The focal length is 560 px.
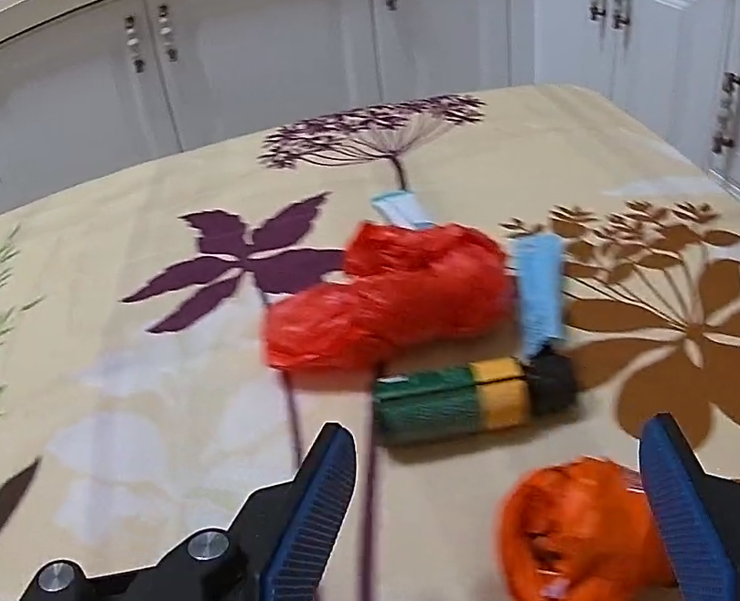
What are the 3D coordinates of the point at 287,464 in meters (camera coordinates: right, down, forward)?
(-0.031, 0.058, 0.196)

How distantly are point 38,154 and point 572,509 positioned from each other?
4.054ft

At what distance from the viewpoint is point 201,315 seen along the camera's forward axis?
0.880 feet

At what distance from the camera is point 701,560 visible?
70 millimetres

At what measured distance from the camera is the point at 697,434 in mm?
168

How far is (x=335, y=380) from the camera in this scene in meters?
0.222

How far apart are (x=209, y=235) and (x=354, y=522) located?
0.686ft

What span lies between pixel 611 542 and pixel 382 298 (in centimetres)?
11.5

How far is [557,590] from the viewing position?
11.7 cm

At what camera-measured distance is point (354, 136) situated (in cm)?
39.4

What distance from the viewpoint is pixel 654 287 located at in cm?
22.6

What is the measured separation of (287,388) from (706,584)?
0.586 feet

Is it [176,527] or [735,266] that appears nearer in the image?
[176,527]

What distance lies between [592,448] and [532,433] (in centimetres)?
2.2

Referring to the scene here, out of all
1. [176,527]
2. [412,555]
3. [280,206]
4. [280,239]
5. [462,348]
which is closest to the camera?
[412,555]

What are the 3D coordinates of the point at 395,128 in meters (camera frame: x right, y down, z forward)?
(0.016, -0.124, 0.394)

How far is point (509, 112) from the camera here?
392mm

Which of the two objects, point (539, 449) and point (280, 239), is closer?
point (539, 449)

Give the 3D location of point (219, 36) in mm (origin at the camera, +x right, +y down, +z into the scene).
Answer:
(-318, -504, 986)

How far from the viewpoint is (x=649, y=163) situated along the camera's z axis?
1.004 ft

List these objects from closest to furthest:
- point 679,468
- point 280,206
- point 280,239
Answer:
1. point 679,468
2. point 280,239
3. point 280,206

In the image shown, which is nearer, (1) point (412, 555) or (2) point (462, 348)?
(1) point (412, 555)

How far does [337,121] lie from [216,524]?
324 mm
